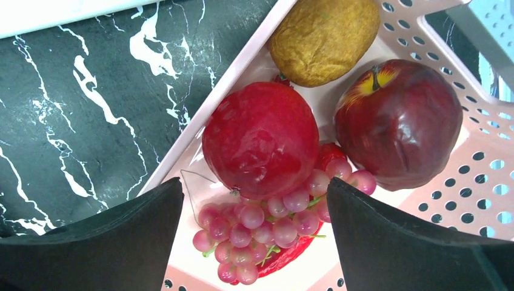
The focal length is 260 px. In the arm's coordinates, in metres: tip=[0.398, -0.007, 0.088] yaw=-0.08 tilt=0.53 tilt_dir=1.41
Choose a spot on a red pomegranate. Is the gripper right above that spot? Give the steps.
Red pomegranate: pixel (261, 134)
Where the gripper would land: (253, 179)
Error right in the picture: about 0.005 m
Error up in the picture: about 0.025 m
Picture right, in the arm's axes = (cos(yaw), sin(yaw)) = (cos(-0.08), sin(-0.08)) = (0.997, -0.080)
Picture up, in the arm's axes = (-sin(yaw), cos(yaw)) = (0.080, 0.997)
Move = error right * picture right + error up * picture up = 0.005 * (0.997, -0.080) + 0.025 * (0.080, 0.997) = (0.007, 0.025) m
Target = tip + move = (0.398, -0.007) + (0.007, 0.025) = (0.405, 0.018) m
Distance to move = sqrt(0.007^2 + 0.025^2) = 0.026 m
Lined up (within 0.02 m)? 0.026 >= 0.02, so no
